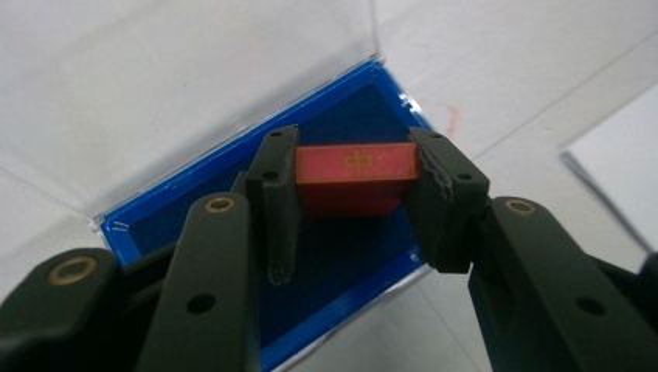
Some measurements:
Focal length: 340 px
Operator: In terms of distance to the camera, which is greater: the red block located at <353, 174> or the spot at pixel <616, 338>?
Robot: The red block located at <353, 174>
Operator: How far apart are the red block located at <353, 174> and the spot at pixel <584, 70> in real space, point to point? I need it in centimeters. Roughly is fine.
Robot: 15 centimeters
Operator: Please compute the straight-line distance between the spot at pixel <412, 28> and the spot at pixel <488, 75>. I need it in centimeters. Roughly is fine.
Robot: 4 centimeters
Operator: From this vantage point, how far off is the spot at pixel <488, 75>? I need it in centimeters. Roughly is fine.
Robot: 16 centimeters
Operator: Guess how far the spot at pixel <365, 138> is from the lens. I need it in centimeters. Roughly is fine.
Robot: 14 centimeters
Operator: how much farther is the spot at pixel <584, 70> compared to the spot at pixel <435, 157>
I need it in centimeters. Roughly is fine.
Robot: 7 centimeters
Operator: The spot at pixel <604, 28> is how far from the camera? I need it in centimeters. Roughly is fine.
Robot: 17 centimeters
